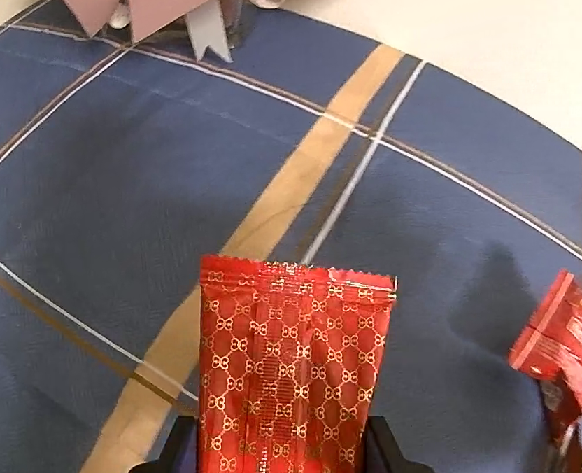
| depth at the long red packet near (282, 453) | 10.5 centimeters |
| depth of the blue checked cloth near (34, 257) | 22.7 centimeters |
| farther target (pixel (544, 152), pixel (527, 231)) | pixel (544, 152) |
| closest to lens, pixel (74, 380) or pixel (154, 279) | pixel (74, 380) |
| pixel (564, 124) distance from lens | 37.1 centimeters |
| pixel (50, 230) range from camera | 23.9 centimeters |
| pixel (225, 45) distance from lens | 32.1 centimeters |
